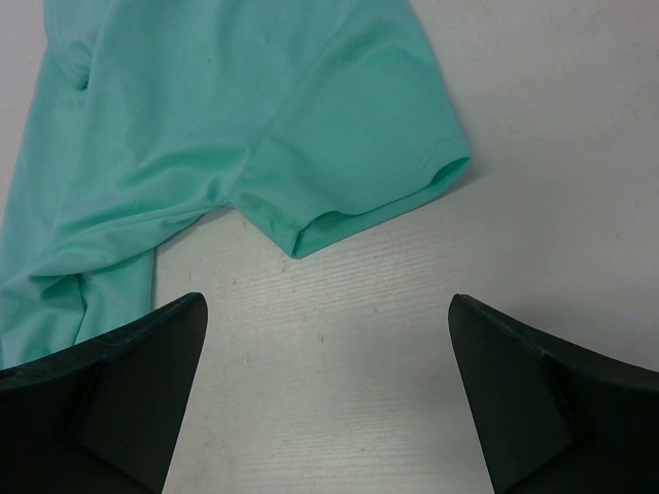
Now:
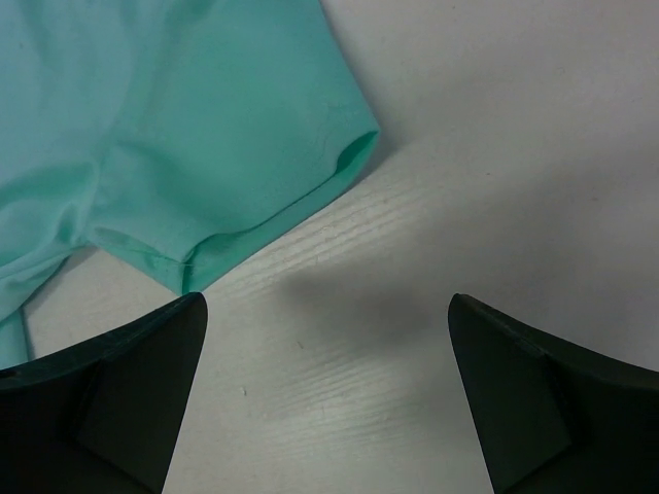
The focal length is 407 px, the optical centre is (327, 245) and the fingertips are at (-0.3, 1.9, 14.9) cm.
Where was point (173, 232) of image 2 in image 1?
[303, 204]
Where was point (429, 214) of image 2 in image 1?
[492, 228]
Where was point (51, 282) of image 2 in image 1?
[186, 231]
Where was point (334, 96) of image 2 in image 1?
[442, 130]
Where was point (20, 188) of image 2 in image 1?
[180, 158]
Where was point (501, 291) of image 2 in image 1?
[542, 305]
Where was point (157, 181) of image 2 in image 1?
[294, 168]
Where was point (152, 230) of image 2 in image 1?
[287, 201]
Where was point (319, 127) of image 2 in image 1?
[425, 150]
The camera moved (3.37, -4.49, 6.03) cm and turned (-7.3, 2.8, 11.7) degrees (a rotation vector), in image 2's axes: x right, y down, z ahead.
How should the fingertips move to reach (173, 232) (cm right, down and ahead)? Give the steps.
Match in image 1: (303, 204)
Lens distortion: small
Corrected for the turn = (303, 204) rotated by (7.3, -2.8, -11.7) degrees = (269, 159)
Shift in x = 269 - 173 = 96 px
Pixels from centre = 269 - 327 = -58 px
Depth = (focal length * move right - pixels from centre * move ahead) / shift = (407 * 3.37 - (-58) * 6.03) / 96 = (1371.59 - (-349.74)) / 96 = 1721.33 / 96 = 17.9 cm
Right of the camera = (x - centre x) * depth / focal length = (173 - 327) * 17.9 / 407 = -6.8 cm
Down from the camera = (y - centre y) * depth / focal length = (232 - 245) * 17.9 / 407 = -0.6 cm
From the fingertips = (right, down, depth) - fingertips = (-6.8, -0.6, 17.9) - (-0.3, 1.9, 14.9) = (-6.5, -2.5, 3.0) cm
Would the fingertips close on that exact spot? no
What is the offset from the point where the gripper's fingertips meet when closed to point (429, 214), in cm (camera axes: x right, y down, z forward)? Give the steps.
Match in image 1: (492, 228)
Lens distortion: small
Corrected for the turn = (492, 228) rotated by (7.3, -2.8, -11.7) degrees = (460, 145)
Shift in y = 145 - 214 = -69 px
Pixels from centre = 145 - 245 = -100 px
Depth = (focal length * move down - pixels from centre * move ahead) / shift = (407 * (-4.49) - (-100) * 6.03) / (-69) = (-1827.43 - (-603)) / (-69) = -1224.43 / (-69) = 17.7 cm
Right of the camera = (x - centre x) * depth / focal length = (429 - 327) * 17.7 / 407 = 4.4 cm
Down from the camera = (y - centre y) * depth / focal length = (214 - 245) * 17.7 / 407 = -1.3 cm
From the fingertips = (right, down, depth) - fingertips = (4.4, -1.3, 17.7) - (-0.3, 1.9, 14.9) = (4.7, -3.2, 2.8) cm
Would the fingertips close on that exact spot? no
